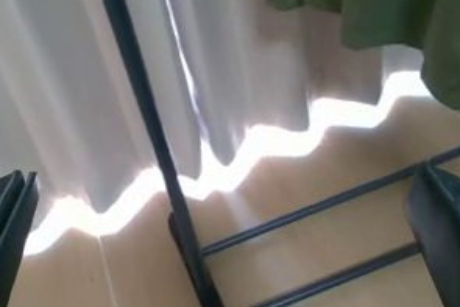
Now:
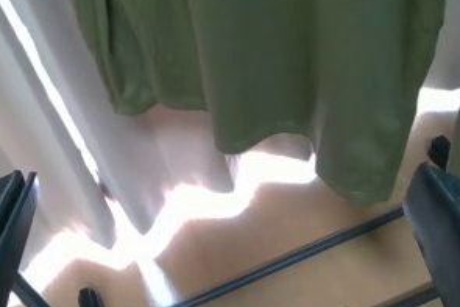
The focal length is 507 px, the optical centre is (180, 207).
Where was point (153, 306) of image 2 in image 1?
[239, 227]
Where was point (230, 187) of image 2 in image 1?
[305, 125]
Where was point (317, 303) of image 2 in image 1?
[393, 222]
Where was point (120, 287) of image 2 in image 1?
[206, 212]
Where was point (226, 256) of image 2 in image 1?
[304, 185]
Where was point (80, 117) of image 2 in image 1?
[195, 38]
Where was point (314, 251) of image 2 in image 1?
[387, 180]
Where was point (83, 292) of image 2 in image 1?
[170, 216]
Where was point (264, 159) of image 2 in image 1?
[334, 104]
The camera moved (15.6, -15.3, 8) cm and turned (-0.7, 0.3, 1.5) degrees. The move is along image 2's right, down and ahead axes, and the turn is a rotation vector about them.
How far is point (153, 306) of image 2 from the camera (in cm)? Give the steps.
Match in image 1: (239, 227)
Lens distortion: small
With the camera's turn undone = (239, 227) rotated by (0.7, -0.3, -1.5) degrees = (237, 219)
Shift in y = 219 − 306 = -87 px
Pixels from centre = 219 − 207 = 12 px
Depth = (focal length × move down − pixels from centre × move ahead) / shift = (507 × (-15.3) − 12 × 8) / (-87) = (-7757.1 − 96) / (-87) = -7853.1 / (-87) = 90.3 cm
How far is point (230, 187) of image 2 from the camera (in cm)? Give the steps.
Match in image 1: (305, 125)
Lens distortion: small
With the camera's turn undone = (305, 125) rotated by (0.7, -0.3, -1.5) degrees = (300, 116)
Shift in y = 116 − 187 = -71 px
Pixels from centre = 116 − 207 = -91 px
Depth = (focal length × move down − pixels from centre × move ahead) / shift = (507 × (-15.3) − (-91) × 8) / (-71) = (-7757.1 − (-728)) / (-71) = -7029.1 / (-71) = 99.0 cm
